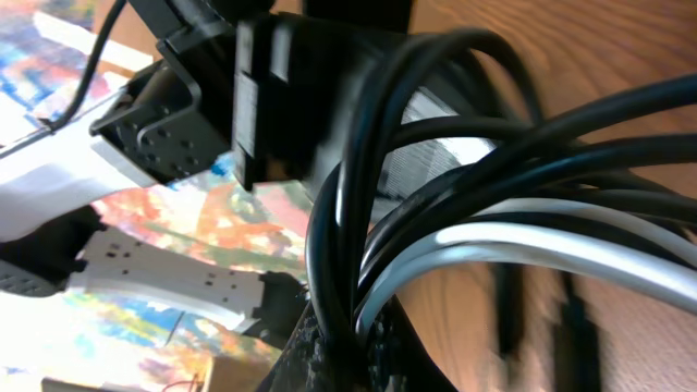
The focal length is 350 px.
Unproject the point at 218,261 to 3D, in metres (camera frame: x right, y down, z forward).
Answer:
(-0.427, 0.227, 1.186)

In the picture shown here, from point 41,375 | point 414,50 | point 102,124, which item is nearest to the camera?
point 414,50

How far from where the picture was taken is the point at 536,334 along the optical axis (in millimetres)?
277

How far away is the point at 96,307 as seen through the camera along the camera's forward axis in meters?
1.18

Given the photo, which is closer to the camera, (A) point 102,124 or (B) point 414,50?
(B) point 414,50

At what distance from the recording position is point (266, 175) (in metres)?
0.14

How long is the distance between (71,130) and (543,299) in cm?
36.3

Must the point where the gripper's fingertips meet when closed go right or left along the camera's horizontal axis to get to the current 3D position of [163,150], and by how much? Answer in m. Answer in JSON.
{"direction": "left", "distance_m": 0.108}

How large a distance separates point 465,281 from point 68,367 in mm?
1576

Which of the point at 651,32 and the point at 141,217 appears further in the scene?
the point at 141,217

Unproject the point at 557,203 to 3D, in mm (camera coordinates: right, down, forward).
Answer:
(46, 2, 77)

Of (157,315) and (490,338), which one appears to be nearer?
(490,338)

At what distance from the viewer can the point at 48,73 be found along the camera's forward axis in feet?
2.71

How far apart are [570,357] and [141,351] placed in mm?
1469

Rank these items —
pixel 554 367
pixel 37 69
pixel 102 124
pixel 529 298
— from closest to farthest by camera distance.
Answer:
pixel 102 124
pixel 554 367
pixel 529 298
pixel 37 69

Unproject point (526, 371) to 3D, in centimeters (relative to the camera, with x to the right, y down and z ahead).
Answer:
(14.2, 13.9, 27.4)

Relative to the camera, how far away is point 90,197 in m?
0.25

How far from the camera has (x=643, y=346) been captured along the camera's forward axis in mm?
213

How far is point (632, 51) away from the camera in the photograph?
28.0 cm

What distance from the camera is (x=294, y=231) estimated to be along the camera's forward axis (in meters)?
1.14

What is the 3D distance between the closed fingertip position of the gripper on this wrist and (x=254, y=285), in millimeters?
379

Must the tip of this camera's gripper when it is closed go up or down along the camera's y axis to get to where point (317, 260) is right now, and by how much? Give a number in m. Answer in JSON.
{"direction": "up", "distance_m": 0.021}

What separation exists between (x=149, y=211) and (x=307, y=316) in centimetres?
111.9

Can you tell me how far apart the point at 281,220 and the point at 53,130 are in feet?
2.91

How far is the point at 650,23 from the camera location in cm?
27.4

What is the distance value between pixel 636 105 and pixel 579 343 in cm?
23.7

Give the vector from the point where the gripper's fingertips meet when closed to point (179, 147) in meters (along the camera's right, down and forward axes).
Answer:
(-0.098, -0.062, 0.112)
